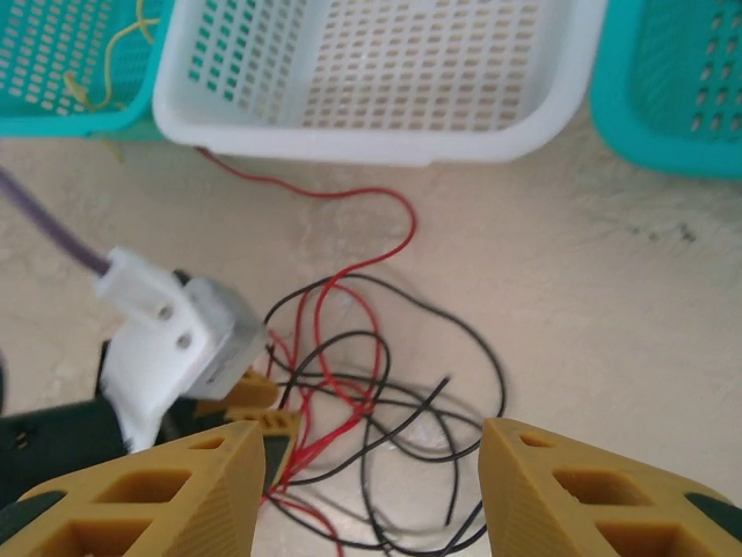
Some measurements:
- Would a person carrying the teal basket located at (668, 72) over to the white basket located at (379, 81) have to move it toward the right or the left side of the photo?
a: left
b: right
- a
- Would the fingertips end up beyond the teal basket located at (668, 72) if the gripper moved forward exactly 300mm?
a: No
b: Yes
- b
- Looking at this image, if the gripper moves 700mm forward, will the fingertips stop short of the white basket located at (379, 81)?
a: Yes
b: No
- b
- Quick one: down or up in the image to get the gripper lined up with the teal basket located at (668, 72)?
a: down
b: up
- b
